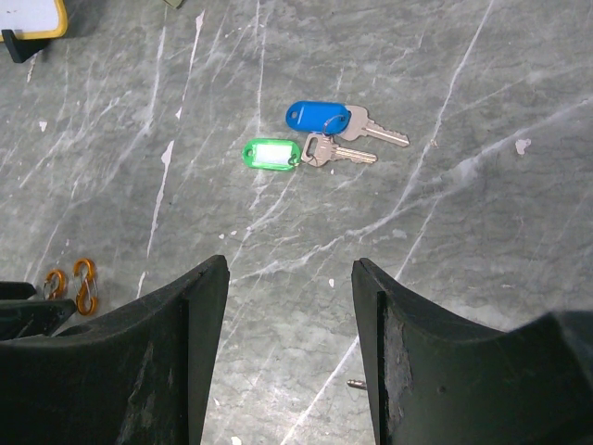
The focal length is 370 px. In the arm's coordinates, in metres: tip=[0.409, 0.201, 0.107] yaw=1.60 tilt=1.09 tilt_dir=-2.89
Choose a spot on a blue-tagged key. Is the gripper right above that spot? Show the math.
Blue-tagged key: pixel (326, 118)
Spot straight below the gripper: (356, 268)
Error right in the picture: about -0.017 m
Error up in the picture: about 0.103 m
Picture right, in the arm's axes = (cos(yaw), sin(yaw)) = (cos(1.60), sin(1.60)) = (-0.029, 1.000)
Picture up, in the arm's axes = (-sin(yaw), cos(yaw)) = (-1.000, -0.029)
Move = error right * picture right + error up * picture up = -0.017 * (-0.029, 1.000) + 0.103 * (-1.000, -0.029) = (-0.103, -0.020) m
Goal = tip + move = (0.409, 0.201) + (-0.103, -0.020) = (0.306, 0.181) m
Length of the move = sqrt((-0.103)^2 + (-0.020)^2) = 0.105 m
Lined up (within 0.02 m)? 0.105 >= 0.02, so no
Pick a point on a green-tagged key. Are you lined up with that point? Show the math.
Green-tagged key: pixel (262, 153)
Spot straight below the gripper: (356, 268)
Error right in the picture: about -0.068 m
Error up in the picture: about 0.085 m
Picture right, in the arm's axes = (cos(yaw), sin(yaw)) = (cos(1.60), sin(1.60)) = (-0.029, 1.000)
Picture up, in the arm's axes = (-sin(yaw), cos(yaw)) = (-1.000, -0.029)
Move = error right * picture right + error up * picture up = -0.068 * (-0.029, 1.000) + 0.085 * (-1.000, -0.029) = (-0.083, -0.070) m
Goal = tip + move = (0.409, 0.201) + (-0.083, -0.070) = (0.326, 0.131) m
Length of the move = sqrt((-0.083)^2 + (-0.070)^2) = 0.109 m
Lined up (within 0.02 m)? 0.109 >= 0.02, so no
